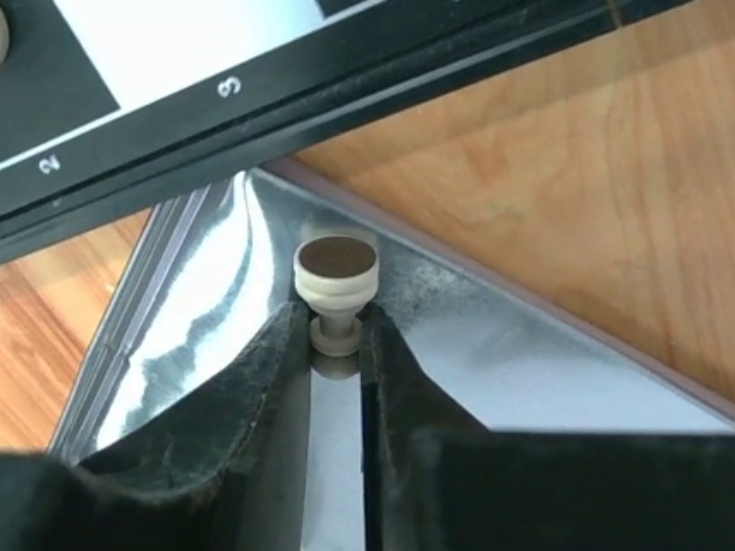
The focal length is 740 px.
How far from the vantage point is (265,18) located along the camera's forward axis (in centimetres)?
10.2

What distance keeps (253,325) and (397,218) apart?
41 millimetres

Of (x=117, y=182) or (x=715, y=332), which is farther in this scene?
(x=715, y=332)

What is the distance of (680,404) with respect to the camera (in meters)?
0.155

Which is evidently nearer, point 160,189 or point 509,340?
point 160,189

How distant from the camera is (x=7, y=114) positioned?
116 mm

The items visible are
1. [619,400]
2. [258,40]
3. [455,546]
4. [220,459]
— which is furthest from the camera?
[619,400]

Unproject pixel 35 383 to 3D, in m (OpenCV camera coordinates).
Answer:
(-0.081, 0.026, 0.180)

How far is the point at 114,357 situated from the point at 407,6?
10.8cm

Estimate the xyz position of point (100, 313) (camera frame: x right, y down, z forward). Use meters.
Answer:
(-0.060, 0.008, 0.165)

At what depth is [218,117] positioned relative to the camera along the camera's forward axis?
0.112m

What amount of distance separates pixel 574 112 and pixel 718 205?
3.2 centimetres

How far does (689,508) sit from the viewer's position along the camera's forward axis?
33mm

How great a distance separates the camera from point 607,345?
14.7 cm

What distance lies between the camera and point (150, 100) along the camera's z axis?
0.111m

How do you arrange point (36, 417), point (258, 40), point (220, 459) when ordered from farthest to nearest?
point (36, 417)
point (258, 40)
point (220, 459)

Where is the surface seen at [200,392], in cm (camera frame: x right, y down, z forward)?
(-2.2, 1.5, 9.9)

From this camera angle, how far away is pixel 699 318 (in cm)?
14.5

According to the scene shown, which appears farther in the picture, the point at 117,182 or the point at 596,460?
the point at 117,182

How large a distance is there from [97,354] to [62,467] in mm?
135

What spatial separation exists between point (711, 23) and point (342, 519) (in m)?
0.141

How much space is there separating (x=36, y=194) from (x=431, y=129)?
0.069 metres

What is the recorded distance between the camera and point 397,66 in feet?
0.333
